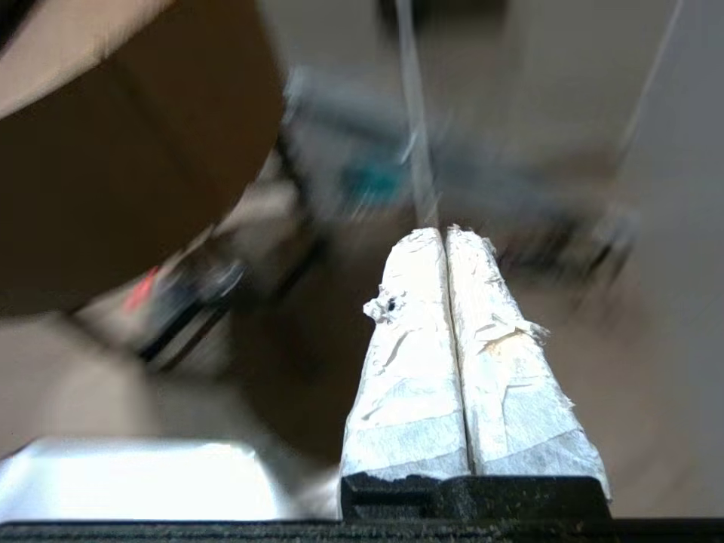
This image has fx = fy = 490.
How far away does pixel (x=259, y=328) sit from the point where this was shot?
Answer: Estimated at 841 millimeters.
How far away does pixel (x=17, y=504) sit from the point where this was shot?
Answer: Estimated at 486 millimeters.
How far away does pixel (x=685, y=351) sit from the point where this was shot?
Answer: Estimated at 577 millimeters.
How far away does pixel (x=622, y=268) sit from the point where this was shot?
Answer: Estimated at 721 millimeters.
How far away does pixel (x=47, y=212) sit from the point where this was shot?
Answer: Estimated at 312 millimeters.
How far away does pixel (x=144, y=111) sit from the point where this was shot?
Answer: Estimated at 310 millimeters.
